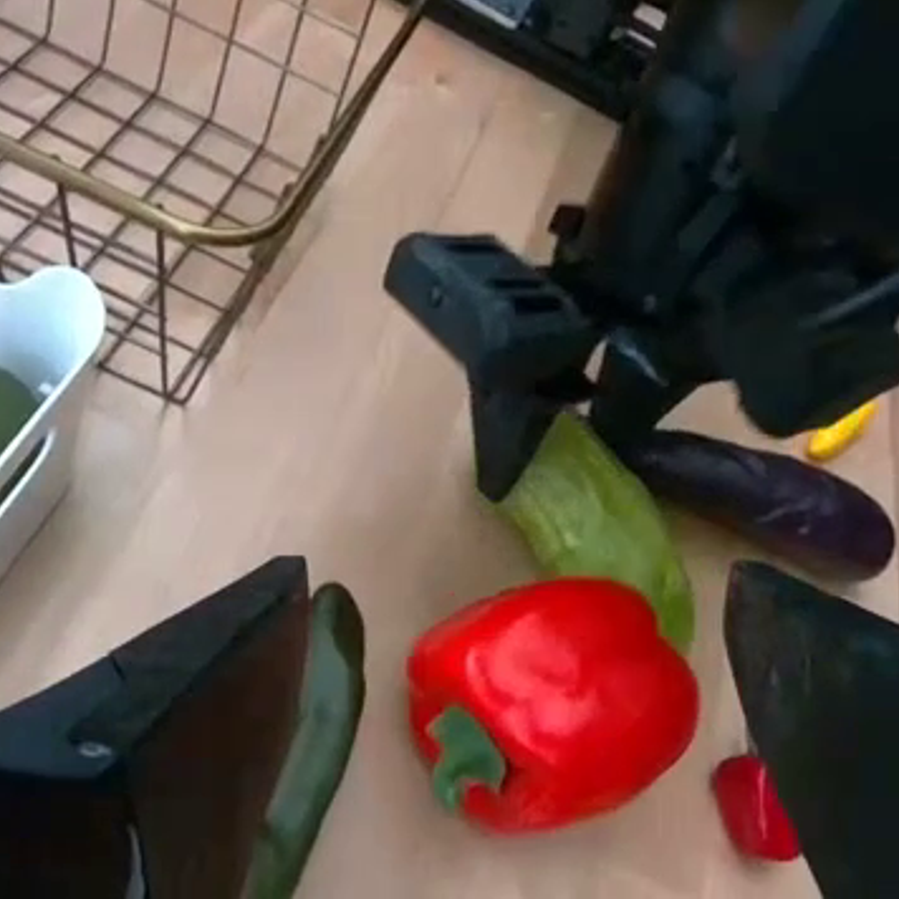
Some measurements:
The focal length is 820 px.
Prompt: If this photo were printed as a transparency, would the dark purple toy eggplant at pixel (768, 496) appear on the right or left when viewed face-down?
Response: left

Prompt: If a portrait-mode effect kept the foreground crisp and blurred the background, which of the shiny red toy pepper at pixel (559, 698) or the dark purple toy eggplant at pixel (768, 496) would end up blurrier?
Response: the dark purple toy eggplant

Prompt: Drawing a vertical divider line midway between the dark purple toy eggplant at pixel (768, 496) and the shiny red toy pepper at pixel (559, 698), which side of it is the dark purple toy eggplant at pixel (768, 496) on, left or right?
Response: right

